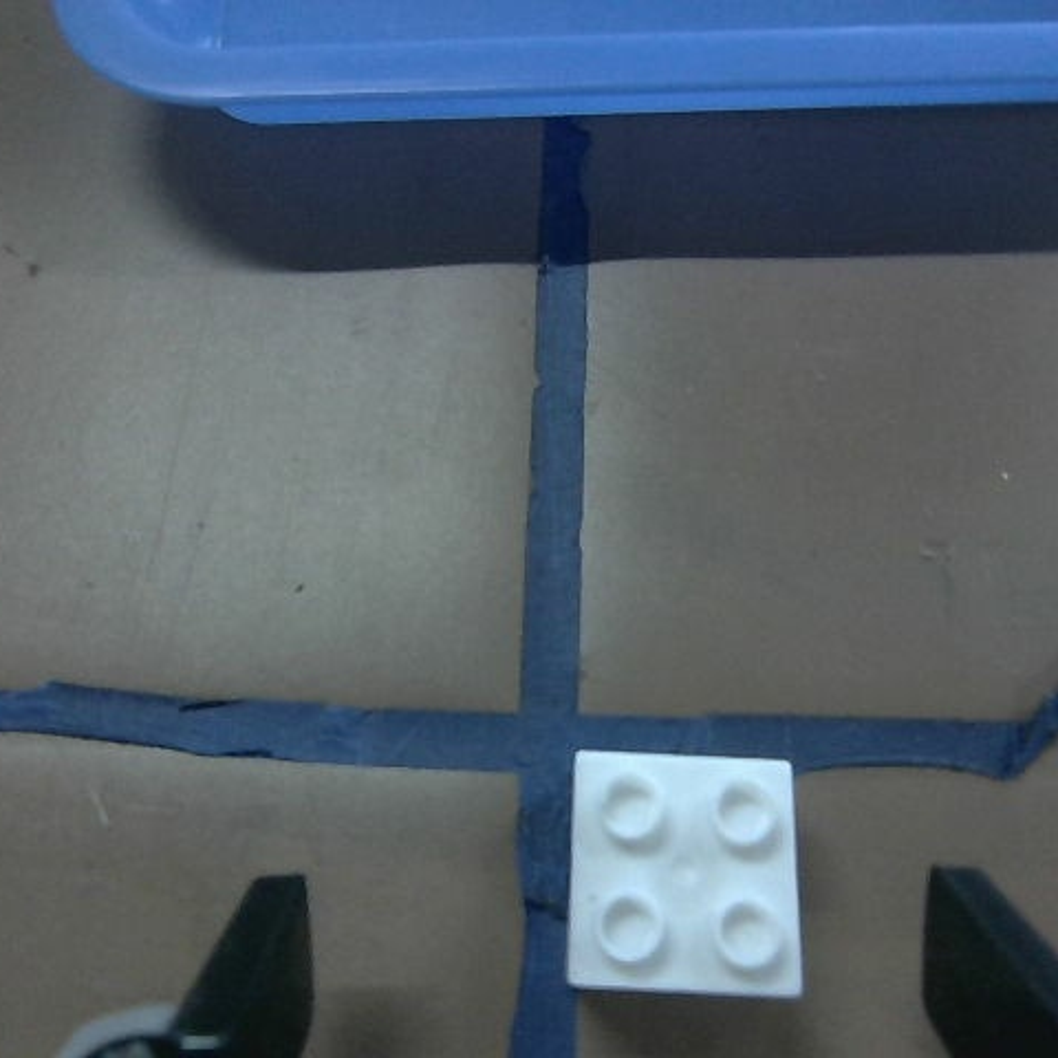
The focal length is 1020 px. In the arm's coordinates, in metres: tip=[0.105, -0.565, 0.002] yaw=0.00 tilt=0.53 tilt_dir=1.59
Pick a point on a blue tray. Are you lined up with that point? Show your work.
Blue tray: at (270, 60)
Going straight down, the gripper lands at: (613, 904)
Error right in the picture ≈ -0.058 m
Error up in the picture ≈ 0.144 m
Picture right, in the arm's axes = (cos(yaw), sin(yaw)) = (cos(0.00), sin(0.00)) = (1.000, 0.000)
Picture up, in the arm's axes = (-sin(yaw), cos(yaw)) = (0.000, 1.000)
Move = error right × picture right + error up × picture up = -0.058 × (1.000, 0.000) + 0.144 × (0.000, 1.000) = (-0.058, 0.144) m
Goal = tip + move = (0.105, -0.565) + (-0.058, 0.144) = (0.047, -0.421) m
Distance to move = √((-0.058)² + 0.144²) = 0.155 m
Lined up (within 0.02 m)? 0.155 ≥ 0.02, so no
